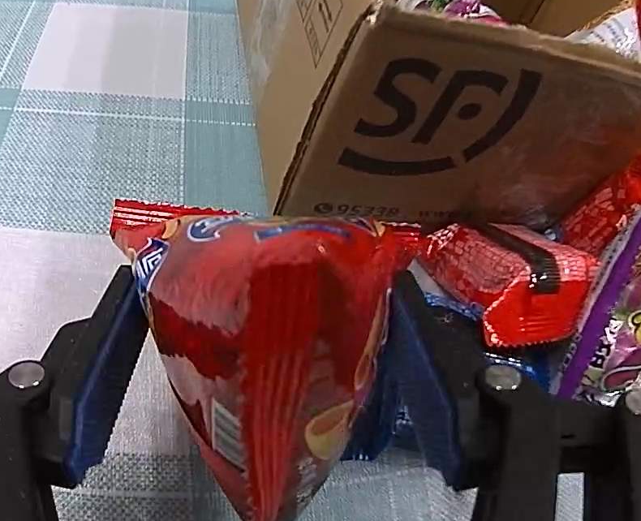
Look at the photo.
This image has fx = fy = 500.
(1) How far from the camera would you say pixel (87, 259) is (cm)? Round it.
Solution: 21
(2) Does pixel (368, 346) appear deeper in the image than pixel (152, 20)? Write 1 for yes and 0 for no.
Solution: 0
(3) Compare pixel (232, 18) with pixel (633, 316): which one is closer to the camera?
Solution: pixel (633, 316)
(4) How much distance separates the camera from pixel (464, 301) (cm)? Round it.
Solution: 22
